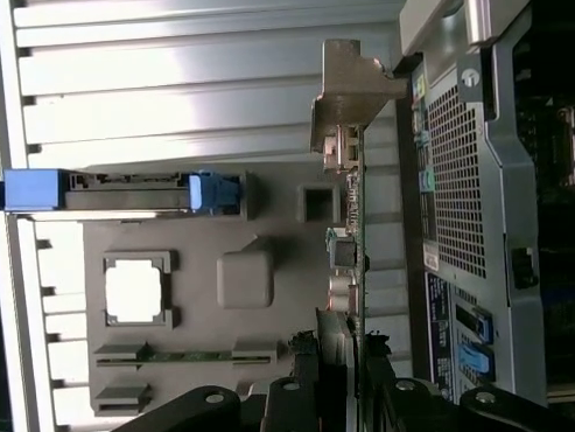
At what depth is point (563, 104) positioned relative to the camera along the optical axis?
0.353 m

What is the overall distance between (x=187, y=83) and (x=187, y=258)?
14.5 centimetres

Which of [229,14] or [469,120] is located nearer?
[469,120]

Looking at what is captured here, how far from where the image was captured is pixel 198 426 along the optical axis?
0.093 meters

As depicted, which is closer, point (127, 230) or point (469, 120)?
point (469, 120)

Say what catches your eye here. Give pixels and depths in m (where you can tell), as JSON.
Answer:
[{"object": "grey fixture", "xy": [259, 285], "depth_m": 0.243}, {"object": "green RAM stick", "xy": [182, 355], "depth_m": 0.377}, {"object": "hard drive", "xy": [131, 192], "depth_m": 0.235}, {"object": "gpu", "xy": [342, 250]}, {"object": "loose CPU", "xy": [139, 290], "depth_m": 0.373}]

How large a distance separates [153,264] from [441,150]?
23.8 centimetres

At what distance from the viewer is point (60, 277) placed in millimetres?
398

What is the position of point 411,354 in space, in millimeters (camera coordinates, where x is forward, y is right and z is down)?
(382, 105, 117)

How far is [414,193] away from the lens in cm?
36.3

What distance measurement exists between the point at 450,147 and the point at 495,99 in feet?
0.194

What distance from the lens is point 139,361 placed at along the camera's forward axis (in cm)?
36.6

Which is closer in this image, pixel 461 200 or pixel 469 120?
pixel 469 120

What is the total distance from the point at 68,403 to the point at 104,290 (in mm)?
108

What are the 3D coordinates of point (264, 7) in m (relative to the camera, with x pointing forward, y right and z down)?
(0.381, -0.019, -0.172)

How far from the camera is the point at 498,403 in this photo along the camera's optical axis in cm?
9.7

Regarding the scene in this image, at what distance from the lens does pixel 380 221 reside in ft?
1.257

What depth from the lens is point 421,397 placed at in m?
0.102
